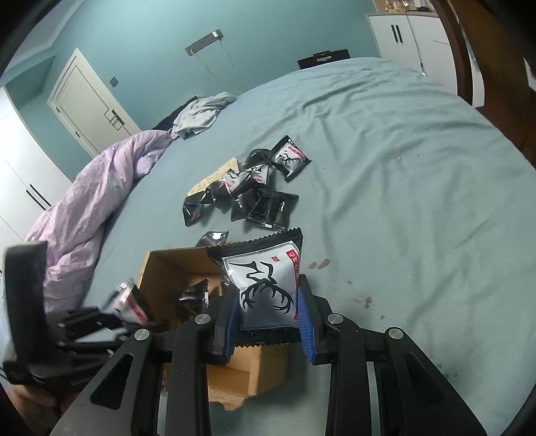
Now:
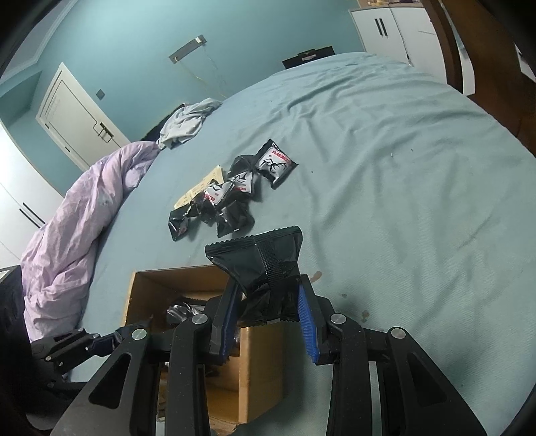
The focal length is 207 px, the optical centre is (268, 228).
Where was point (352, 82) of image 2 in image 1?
[366, 87]
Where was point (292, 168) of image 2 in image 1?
[306, 164]
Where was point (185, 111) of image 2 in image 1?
[200, 104]
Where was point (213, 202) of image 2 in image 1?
[229, 188]
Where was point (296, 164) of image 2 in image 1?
[310, 161]
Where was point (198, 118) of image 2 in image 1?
[213, 111]
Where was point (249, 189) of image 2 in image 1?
[264, 181]
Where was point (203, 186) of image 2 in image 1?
[218, 176]
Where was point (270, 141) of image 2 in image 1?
[287, 137]
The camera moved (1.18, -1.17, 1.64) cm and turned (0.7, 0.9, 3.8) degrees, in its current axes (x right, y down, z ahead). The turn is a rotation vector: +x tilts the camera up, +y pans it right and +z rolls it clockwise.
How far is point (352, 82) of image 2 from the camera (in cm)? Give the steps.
In image 1: (366, 87)
Lens distortion: too large to triangulate
Depth ≈ 39.8 cm
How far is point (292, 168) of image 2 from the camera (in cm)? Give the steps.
In image 1: (306, 164)
Lens distortion: small
Without the rotation = (306, 164) rotated by (-0.7, -0.9, -3.8) degrees = (298, 165)
Parallax in x = 298 − 292 = 6 px, too small to triangulate
Depth ≈ 30.9 cm
